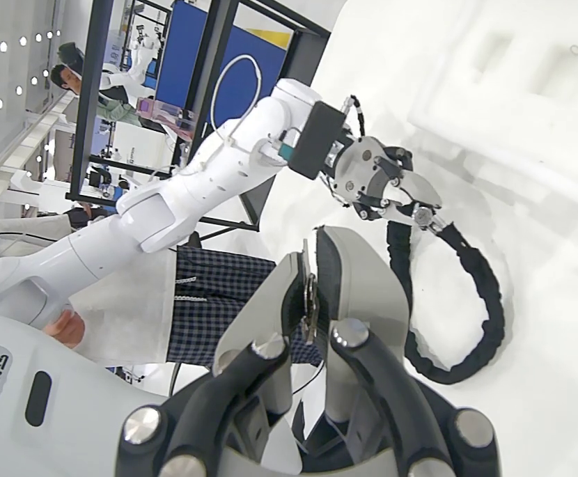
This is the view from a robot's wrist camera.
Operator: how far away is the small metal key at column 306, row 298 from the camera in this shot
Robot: 117 millimeters.
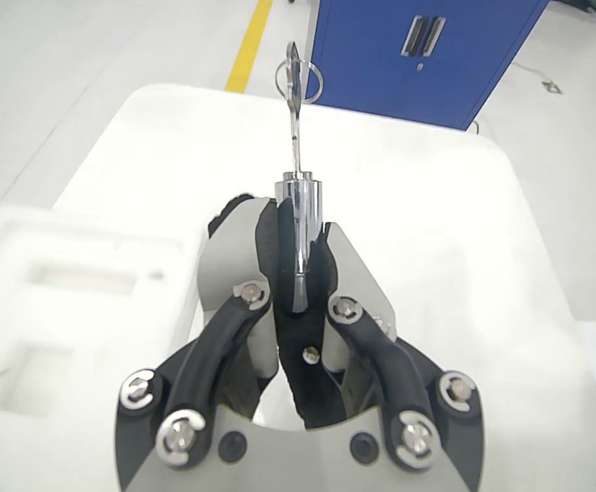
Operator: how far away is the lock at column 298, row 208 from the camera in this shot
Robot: 111 millimeters.
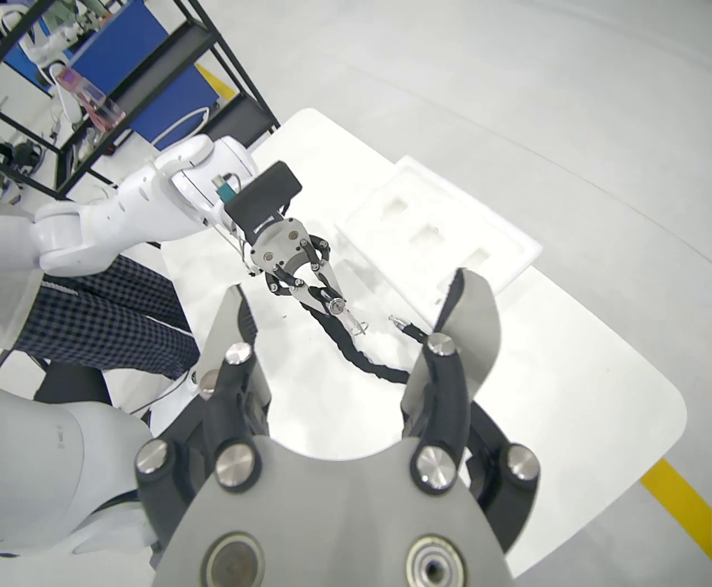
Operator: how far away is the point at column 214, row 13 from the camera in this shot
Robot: 2515 millimeters.
